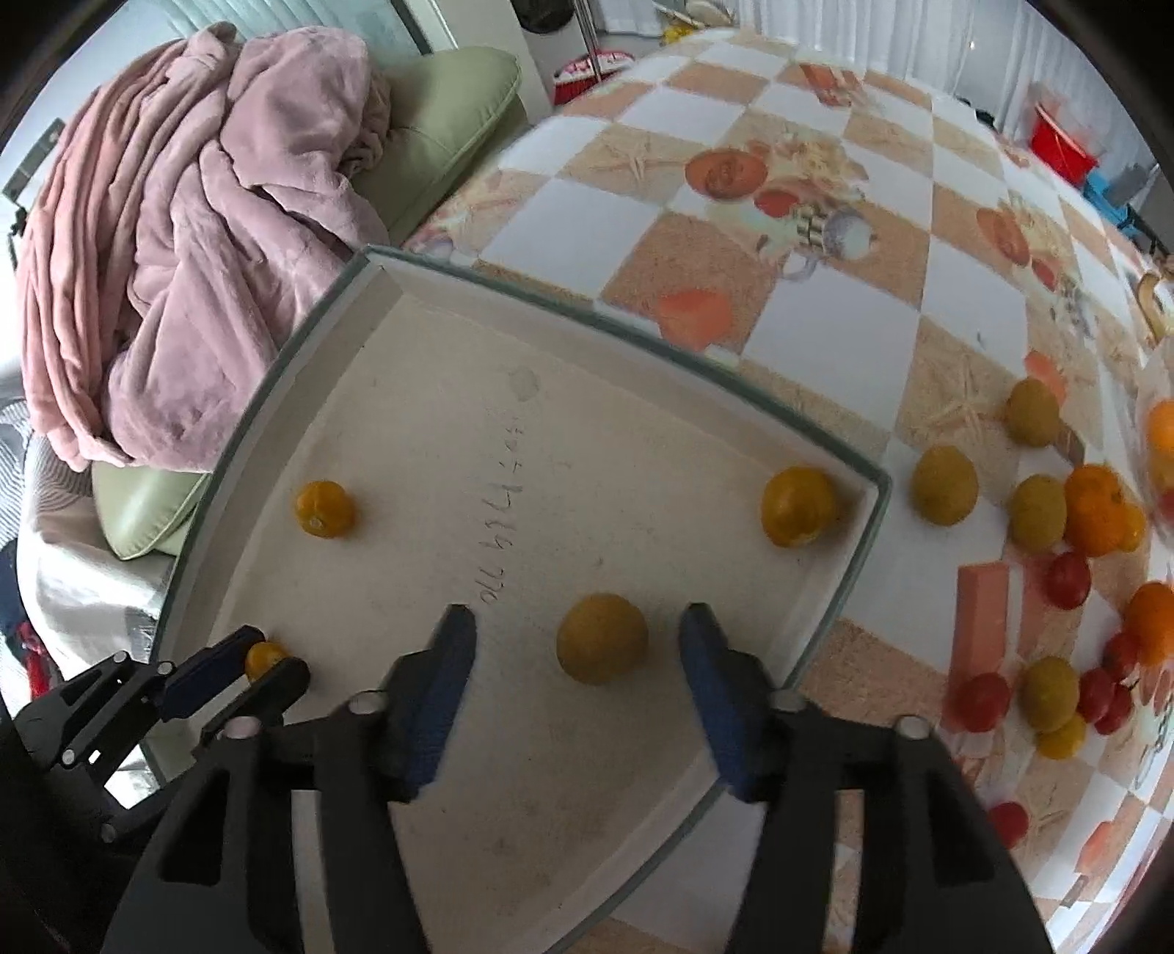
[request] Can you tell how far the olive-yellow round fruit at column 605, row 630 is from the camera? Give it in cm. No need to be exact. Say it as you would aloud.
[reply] eleven centimetres
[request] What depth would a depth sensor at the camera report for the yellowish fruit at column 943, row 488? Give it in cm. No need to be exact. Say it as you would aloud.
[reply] eleven centimetres
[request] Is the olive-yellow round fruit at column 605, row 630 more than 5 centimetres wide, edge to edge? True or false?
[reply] false
